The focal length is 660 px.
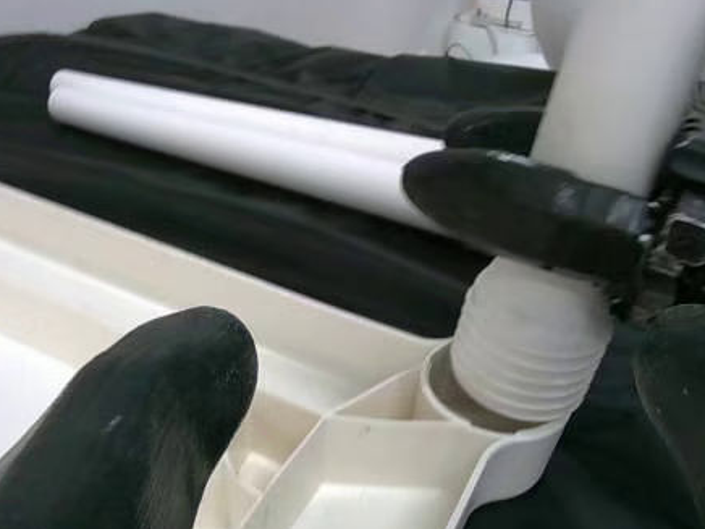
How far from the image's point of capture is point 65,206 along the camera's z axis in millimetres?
372

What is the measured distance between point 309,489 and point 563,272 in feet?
0.353

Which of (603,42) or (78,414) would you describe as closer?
(78,414)

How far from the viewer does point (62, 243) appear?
300 mm

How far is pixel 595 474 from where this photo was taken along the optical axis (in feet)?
0.744

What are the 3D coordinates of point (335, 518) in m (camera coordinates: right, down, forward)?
(-0.005, 0.082, 0.209)

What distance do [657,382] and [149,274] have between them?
9.20 inches

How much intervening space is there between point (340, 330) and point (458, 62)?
389mm

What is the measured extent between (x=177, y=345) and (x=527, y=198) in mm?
113

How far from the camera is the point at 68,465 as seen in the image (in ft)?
0.197

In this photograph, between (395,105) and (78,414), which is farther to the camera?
(395,105)

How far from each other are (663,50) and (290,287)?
0.222 metres

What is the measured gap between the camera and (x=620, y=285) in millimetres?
169

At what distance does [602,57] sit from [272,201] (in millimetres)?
232

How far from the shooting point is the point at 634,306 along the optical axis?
17.5cm

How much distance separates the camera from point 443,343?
0.786 feet

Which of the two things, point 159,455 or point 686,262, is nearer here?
point 159,455

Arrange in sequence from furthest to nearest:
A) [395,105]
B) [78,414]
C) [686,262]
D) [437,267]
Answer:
[395,105]
[437,267]
[686,262]
[78,414]

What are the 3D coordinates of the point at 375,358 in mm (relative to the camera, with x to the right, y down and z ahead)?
(9, 36, 252)

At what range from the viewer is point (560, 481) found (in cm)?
22.6

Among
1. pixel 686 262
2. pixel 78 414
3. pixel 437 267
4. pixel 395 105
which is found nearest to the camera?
pixel 78 414

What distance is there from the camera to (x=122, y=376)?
0.238 feet

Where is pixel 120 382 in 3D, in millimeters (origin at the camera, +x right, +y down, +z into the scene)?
(-25, 13, 71)
